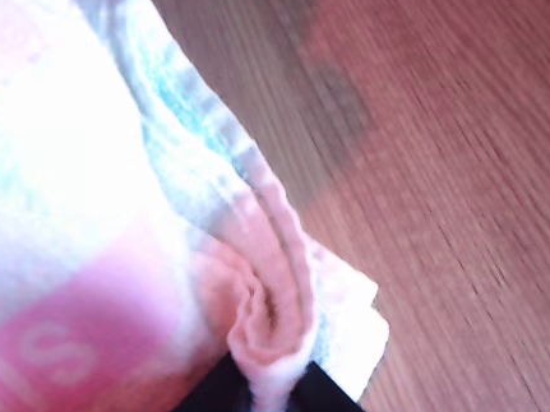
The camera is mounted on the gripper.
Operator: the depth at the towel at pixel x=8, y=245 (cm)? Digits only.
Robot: 11.2
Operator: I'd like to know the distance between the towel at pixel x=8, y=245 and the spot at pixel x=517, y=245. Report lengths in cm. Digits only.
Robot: 13.0
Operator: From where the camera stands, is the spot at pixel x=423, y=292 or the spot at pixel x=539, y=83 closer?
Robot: spot at pixel x=423, y=292
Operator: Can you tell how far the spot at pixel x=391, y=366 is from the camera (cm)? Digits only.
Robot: 14.7
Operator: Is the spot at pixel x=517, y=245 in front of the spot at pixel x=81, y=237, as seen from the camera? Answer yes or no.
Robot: No
